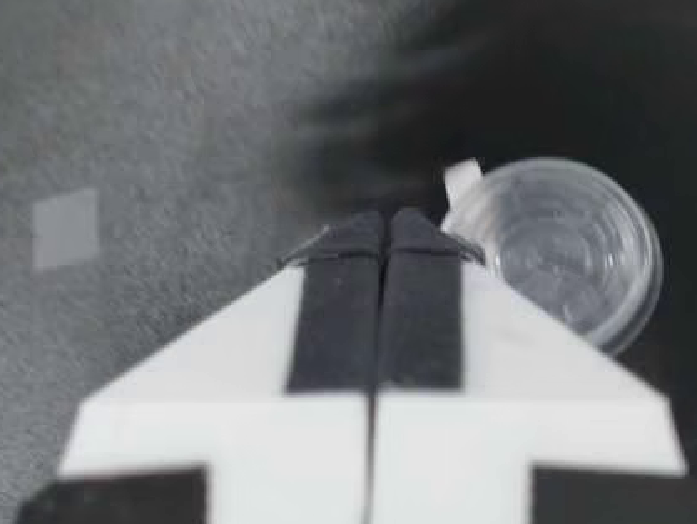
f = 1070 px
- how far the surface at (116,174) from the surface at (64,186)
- 0.016 metres.
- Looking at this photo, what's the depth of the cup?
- 0.232 metres.
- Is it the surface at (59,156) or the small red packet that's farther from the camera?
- Not in frame.
